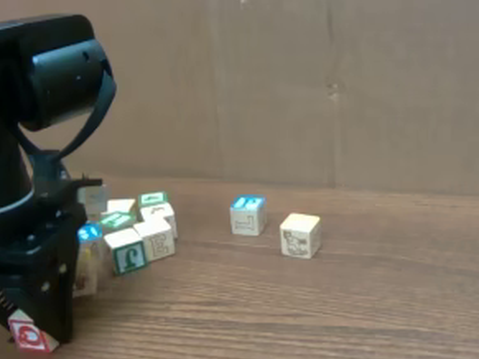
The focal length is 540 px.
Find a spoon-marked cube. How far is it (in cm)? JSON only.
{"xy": [125, 246], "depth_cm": 49.4}
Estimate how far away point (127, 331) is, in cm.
42.1
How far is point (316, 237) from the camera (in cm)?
50.0
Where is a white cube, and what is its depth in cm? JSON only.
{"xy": [300, 228], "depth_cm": 49.2}
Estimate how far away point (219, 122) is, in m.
0.672
